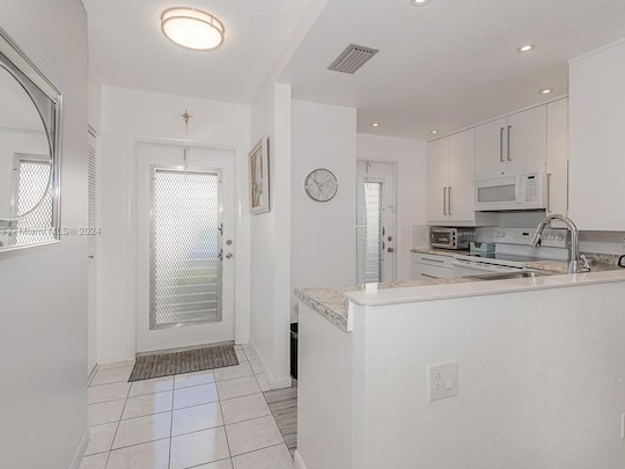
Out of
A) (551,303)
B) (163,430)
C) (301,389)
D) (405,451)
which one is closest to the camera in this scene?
(405,451)

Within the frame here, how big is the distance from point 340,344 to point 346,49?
172cm

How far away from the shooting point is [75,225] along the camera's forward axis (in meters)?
1.68

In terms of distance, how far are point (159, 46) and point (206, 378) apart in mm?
2538

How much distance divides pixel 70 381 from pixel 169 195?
199 centimetres

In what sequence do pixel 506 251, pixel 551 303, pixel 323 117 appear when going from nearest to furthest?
1. pixel 551 303
2. pixel 323 117
3. pixel 506 251

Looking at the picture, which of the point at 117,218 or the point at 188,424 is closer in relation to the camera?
the point at 188,424

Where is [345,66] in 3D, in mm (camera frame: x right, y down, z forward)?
(229, -1140, 2168)

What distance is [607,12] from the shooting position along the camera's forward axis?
1588 mm

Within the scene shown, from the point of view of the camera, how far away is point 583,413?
1374 millimetres

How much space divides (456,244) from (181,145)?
3.34 meters

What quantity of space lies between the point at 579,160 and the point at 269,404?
2.64 metres

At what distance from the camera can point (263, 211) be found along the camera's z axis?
2733 mm

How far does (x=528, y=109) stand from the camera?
3.00m

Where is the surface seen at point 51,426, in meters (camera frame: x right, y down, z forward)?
(-1.09, 0.81, 1.40)

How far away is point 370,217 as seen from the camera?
404 cm

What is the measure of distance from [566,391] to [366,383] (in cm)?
97

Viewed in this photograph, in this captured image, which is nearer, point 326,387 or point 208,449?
point 326,387

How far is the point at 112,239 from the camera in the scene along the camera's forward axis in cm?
300

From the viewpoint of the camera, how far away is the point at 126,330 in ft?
10.0

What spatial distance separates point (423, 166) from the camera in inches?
169

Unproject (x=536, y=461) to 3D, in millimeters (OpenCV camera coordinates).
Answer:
(903, 911, 1272)

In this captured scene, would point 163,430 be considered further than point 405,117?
No
